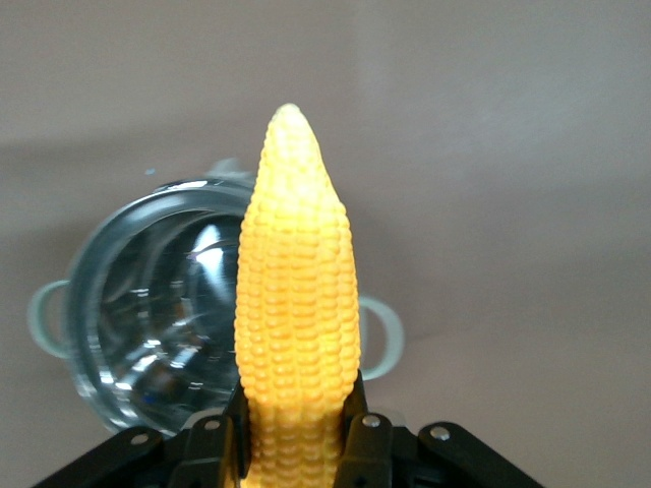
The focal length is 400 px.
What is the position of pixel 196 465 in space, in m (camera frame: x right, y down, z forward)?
(-0.031, 0.051, 0.091)

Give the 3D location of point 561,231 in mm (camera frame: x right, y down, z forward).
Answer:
(249, -15, 416)

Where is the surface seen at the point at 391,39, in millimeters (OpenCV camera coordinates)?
(64, -211, 398)

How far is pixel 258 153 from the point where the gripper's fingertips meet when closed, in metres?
0.307

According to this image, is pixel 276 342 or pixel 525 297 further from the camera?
pixel 525 297

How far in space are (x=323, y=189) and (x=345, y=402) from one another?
71 mm

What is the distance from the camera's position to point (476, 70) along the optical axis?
1.308 feet

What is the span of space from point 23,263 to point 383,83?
17.71 inches

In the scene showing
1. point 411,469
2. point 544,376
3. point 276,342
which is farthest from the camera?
point 544,376

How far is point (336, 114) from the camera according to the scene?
41.1 cm

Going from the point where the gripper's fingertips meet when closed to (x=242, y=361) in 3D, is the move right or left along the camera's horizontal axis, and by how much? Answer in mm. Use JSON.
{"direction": "left", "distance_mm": 18}

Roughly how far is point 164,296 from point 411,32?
361 mm

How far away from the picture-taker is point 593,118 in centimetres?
40.0

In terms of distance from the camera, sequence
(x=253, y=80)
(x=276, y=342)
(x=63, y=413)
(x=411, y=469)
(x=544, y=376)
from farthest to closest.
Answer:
(x=63, y=413)
(x=544, y=376)
(x=253, y=80)
(x=276, y=342)
(x=411, y=469)

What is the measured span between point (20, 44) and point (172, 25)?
6.43 inches

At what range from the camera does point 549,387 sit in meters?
0.439

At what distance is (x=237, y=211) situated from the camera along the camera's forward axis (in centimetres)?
25.3

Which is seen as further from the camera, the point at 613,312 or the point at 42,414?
the point at 42,414

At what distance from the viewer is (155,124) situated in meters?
0.419

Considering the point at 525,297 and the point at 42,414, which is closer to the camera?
the point at 525,297

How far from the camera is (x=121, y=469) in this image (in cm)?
9.7

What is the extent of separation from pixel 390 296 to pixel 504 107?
23.0cm

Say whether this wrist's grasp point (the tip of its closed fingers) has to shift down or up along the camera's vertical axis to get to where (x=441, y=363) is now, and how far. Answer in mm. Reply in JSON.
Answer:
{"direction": "down", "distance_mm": 73}

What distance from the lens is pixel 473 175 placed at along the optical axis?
0.412m

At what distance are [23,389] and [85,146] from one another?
0.303m

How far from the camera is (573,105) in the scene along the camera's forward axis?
1.308 ft

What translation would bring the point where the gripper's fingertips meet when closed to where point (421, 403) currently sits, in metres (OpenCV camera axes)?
(0.118, 0.120, 0.284)
